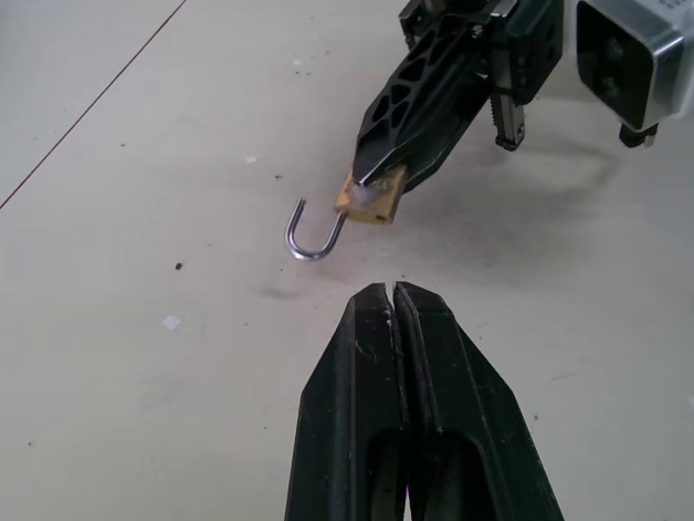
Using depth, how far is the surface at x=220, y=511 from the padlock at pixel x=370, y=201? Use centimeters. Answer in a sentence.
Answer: The padlock at pixel x=370, y=201 lies at a distance from the surface at x=220, y=511 of about 11.3 centimeters.
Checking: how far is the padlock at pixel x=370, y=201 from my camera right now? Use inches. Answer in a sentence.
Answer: In this image, the depth of the padlock at pixel x=370, y=201 is roughly 6.4 inches.
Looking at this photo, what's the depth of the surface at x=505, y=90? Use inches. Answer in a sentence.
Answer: The distance from the camera to the surface at x=505, y=90 is 7.1 inches.
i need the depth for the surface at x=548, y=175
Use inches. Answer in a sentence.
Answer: The depth of the surface at x=548, y=175 is 8.5 inches.
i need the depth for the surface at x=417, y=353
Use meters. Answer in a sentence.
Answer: The camera is separated from the surface at x=417, y=353 by 0.070 meters.
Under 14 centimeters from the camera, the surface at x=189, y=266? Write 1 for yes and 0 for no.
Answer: 0
